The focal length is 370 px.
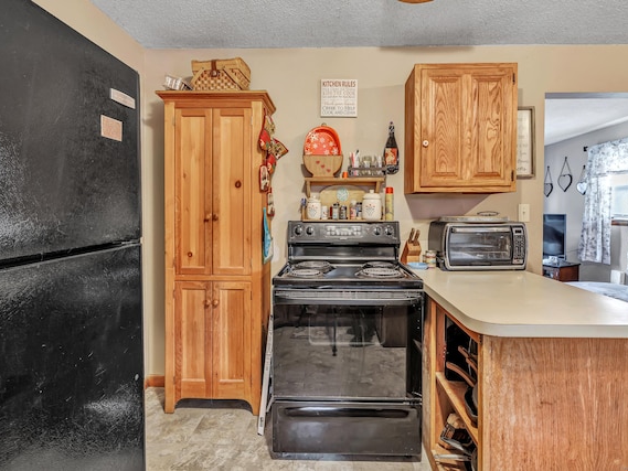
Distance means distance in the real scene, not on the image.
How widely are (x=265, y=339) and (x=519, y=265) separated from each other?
5.33 feet

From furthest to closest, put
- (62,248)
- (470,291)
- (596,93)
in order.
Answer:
1. (596,93)
2. (470,291)
3. (62,248)

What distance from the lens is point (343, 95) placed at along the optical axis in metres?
2.51

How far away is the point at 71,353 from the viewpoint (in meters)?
0.71

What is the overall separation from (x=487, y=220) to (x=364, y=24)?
1389 mm

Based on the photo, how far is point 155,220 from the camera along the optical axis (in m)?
2.58

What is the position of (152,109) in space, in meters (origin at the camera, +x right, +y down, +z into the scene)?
(-1.13, -0.89, 2.57)

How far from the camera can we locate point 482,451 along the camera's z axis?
4.02ft

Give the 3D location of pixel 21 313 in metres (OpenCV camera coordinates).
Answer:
(-0.49, 0.13, 0.60)

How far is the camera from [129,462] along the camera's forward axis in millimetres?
899

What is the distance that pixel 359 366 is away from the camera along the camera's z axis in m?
1.79

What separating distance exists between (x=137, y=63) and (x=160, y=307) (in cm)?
168

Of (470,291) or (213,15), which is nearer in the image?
(470,291)

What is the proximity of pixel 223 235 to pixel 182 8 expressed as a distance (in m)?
1.29

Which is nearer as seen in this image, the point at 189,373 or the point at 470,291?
the point at 470,291

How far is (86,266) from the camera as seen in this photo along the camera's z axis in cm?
75

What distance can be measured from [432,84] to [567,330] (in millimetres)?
1541

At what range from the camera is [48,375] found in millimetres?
658

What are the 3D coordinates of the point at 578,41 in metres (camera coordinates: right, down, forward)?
(1.71, -1.26, 2.42)

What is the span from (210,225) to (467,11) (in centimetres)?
190

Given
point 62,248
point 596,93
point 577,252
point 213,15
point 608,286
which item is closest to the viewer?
point 62,248

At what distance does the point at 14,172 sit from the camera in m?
0.59

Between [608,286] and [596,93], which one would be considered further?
[608,286]
